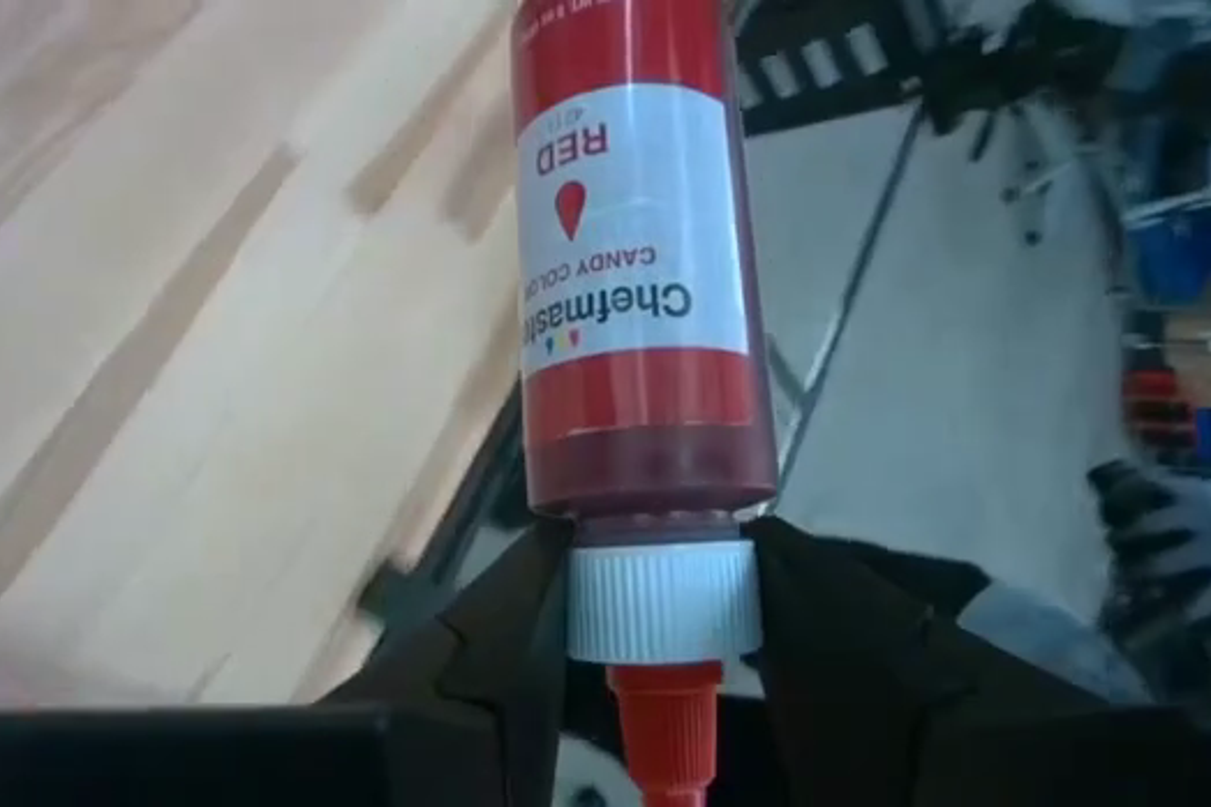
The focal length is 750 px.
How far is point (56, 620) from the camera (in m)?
0.23
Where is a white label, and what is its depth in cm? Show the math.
Location: (629, 241)
Endpoints: (520, 234), (734, 215)
Size in pixels = sqrt((734 - 520)^2 + (234 - 215)^2) = 215 px
Real size: about 3.0 cm
Depth = focal length * real size / size in pixels = 750 * 3.0 / 215 = 10.5 cm
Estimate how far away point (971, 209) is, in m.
3.31
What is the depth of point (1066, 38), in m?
0.61
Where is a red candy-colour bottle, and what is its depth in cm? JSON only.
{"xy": [650, 452], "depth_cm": 9.2}
